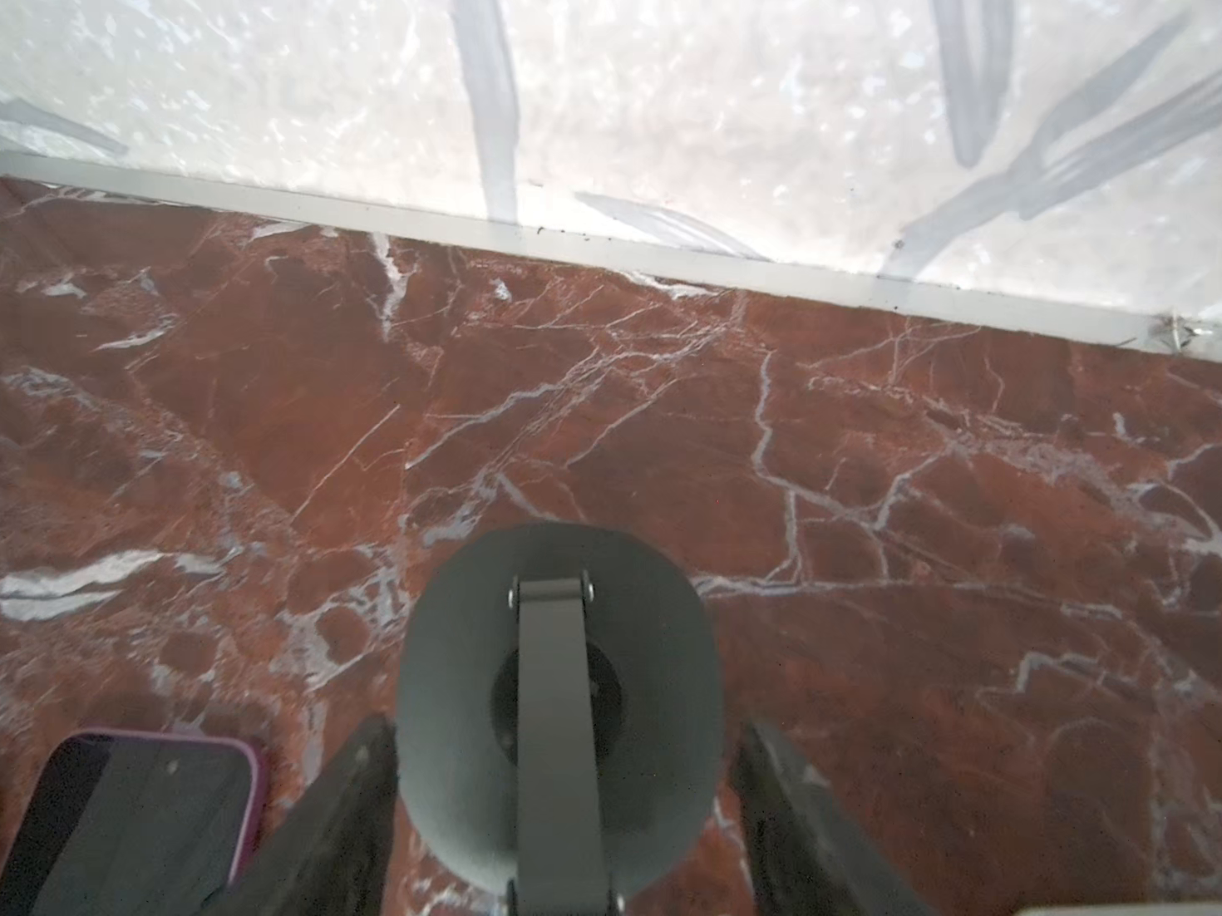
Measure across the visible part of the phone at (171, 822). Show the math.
Actual span: about 7.3 cm
Edges: (22, 822), (257, 822)
Apparent span = 257 - 22 = 235 px
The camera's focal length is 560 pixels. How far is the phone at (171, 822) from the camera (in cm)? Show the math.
Distance = focal length * actual span / apparent span = 560 * 7.3 / 235 = 17.4 cm
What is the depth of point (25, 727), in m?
0.191
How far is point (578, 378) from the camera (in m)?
0.242
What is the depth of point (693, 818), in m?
0.120
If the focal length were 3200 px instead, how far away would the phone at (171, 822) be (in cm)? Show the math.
Distance = focal length * actual span / apparent span = 3200 * 7.3 / 235 = 99.4 cm
